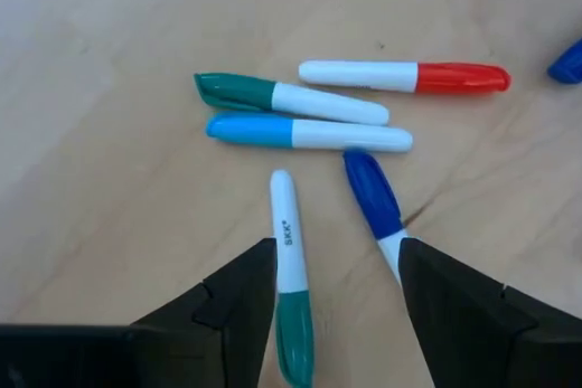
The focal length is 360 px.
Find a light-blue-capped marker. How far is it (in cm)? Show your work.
Location: (237, 126)
Edges: (208, 123), (411, 145)
Size in pixels = √((411 − 208)² + (145 − 123)²) = 204 px
Physical size ≈ 8.8 cm
Distance = focal length × physical size ÷ size in pixels = 360 × 8.8 ÷ 204 = 15.5 cm
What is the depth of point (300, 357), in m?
0.141
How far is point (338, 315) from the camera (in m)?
0.152
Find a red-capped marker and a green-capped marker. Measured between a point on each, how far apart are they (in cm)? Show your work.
Red-capped marker: pixel (456, 78), depth ≈ 15.3 cm
Green-capped marker: pixel (230, 91), depth ≈ 15.9 cm
Gap in the image plane ≈ 9.7 cm
Depth gap = 15.9 − 15.3 = 0.6 cm
Distance = √(gap in the image plane² + depth gap²) = √(9.7² + 0.6²) = 9.7 cm
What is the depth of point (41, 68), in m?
0.177
